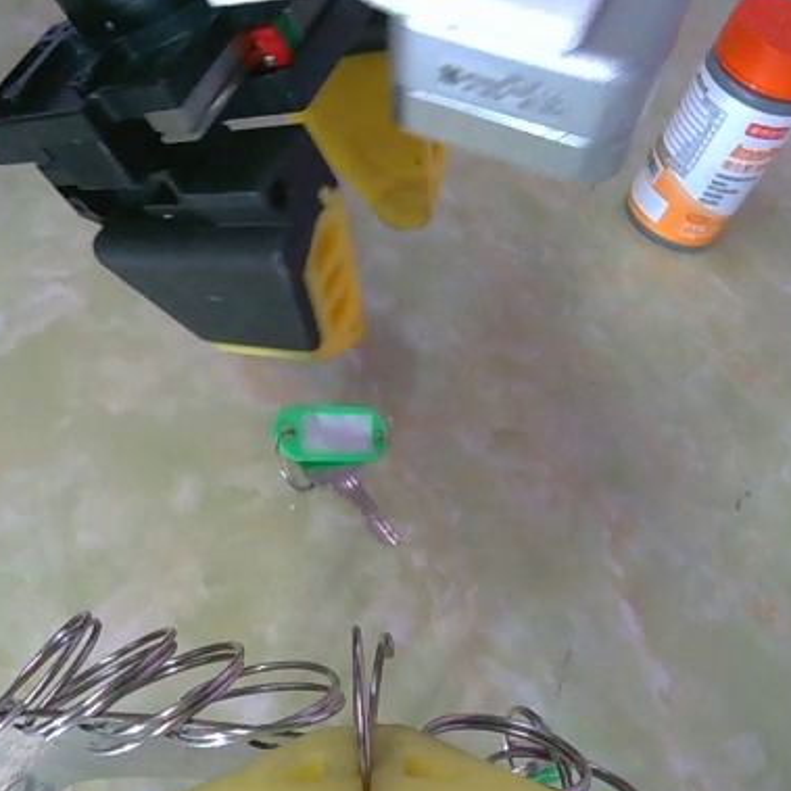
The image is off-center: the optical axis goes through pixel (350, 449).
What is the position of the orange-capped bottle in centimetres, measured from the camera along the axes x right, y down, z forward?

17.7, -16.4, 33.2

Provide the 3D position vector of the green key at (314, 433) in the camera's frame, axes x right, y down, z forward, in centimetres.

-1.4, -0.7, 31.2

